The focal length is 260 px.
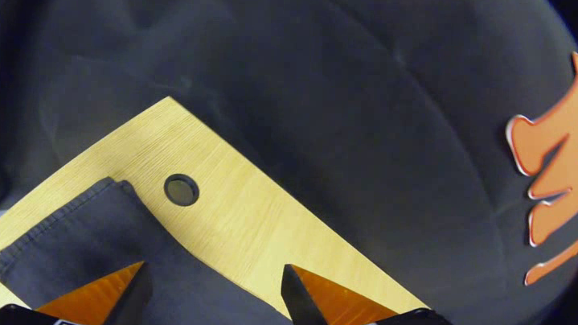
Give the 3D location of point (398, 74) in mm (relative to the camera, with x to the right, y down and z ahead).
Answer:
(175, -146, 348)

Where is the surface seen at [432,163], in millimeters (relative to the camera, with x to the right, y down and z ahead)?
(253, 2, 397)

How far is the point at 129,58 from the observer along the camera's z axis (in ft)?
1.498

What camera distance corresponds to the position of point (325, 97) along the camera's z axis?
430 millimetres

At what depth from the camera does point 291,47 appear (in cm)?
39.9

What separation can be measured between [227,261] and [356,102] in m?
0.352

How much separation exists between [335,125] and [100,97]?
0.551 m

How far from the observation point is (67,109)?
463 mm

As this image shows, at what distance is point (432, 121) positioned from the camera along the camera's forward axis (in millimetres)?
360

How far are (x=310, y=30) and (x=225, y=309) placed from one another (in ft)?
1.619

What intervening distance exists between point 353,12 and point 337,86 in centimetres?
14.3

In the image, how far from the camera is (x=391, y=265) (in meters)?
0.599

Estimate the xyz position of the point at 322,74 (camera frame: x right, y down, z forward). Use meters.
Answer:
(0.063, -0.163, 0.405)

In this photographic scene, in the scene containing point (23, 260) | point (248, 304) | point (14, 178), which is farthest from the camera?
point (14, 178)

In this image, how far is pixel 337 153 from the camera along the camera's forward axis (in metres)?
0.485

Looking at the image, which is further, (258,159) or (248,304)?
(258,159)

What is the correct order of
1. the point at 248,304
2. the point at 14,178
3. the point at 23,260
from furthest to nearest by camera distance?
1. the point at 14,178
2. the point at 248,304
3. the point at 23,260

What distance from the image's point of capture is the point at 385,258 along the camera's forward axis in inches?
23.19

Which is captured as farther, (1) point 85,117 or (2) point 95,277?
(1) point 85,117

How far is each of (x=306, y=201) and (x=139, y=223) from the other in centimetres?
37.7

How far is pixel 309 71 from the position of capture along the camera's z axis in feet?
1.352

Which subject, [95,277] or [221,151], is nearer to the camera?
[95,277]

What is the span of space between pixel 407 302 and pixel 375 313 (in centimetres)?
73.9
